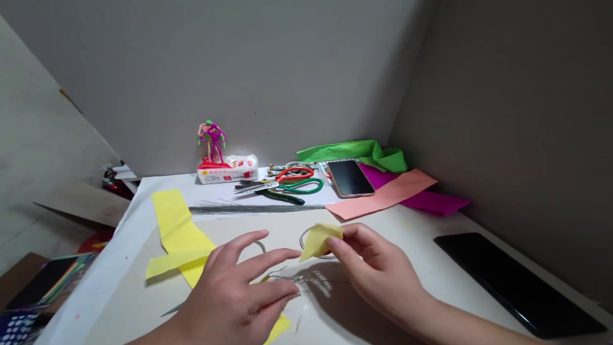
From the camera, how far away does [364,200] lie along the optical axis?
452 mm

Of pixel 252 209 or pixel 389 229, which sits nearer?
pixel 389 229

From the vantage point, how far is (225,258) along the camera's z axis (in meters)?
0.163

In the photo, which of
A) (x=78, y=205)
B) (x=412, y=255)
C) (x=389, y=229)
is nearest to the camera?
(x=412, y=255)

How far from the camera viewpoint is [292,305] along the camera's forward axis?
225mm

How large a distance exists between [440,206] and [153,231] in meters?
0.561

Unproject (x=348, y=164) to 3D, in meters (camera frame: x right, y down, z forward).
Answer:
(0.149, -0.033, 0.793)

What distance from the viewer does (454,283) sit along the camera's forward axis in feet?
0.900

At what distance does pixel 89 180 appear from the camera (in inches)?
51.39

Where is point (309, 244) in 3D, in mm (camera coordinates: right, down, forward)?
(3, 106, 214)

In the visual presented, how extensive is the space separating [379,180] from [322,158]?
0.189 metres

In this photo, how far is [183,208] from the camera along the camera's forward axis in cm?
42.0

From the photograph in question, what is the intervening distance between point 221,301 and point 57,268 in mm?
1514

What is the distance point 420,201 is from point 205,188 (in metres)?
0.504

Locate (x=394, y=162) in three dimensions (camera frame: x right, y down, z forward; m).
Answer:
(0.208, -0.027, 0.542)

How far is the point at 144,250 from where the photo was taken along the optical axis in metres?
0.298

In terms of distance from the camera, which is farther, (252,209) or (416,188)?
(416,188)

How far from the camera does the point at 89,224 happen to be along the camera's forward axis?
105.1cm

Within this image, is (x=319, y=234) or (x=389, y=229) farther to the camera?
(x=389, y=229)

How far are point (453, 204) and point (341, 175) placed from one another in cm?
45.0

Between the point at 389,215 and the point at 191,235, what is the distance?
14.89 inches

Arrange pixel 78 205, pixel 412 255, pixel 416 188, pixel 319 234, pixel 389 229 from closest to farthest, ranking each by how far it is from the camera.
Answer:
1. pixel 319 234
2. pixel 412 255
3. pixel 389 229
4. pixel 416 188
5. pixel 78 205

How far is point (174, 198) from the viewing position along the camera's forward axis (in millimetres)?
463
